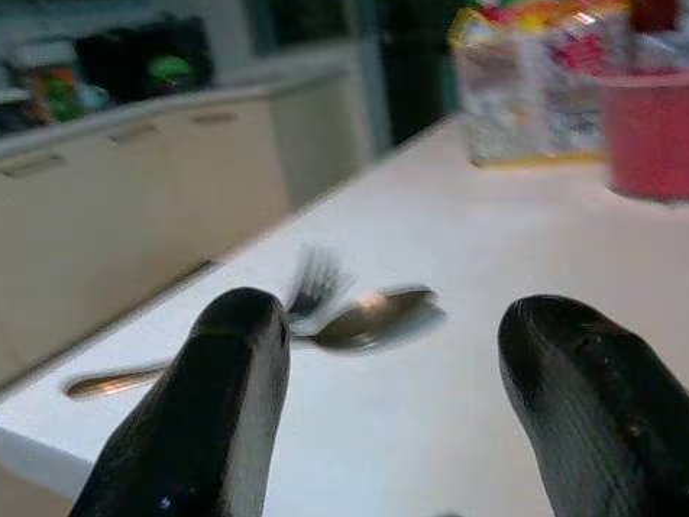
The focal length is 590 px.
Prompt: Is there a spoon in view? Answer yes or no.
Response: Yes.

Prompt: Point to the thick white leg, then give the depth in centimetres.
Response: I can't answer that: there isn't a thick white leg in the photo.

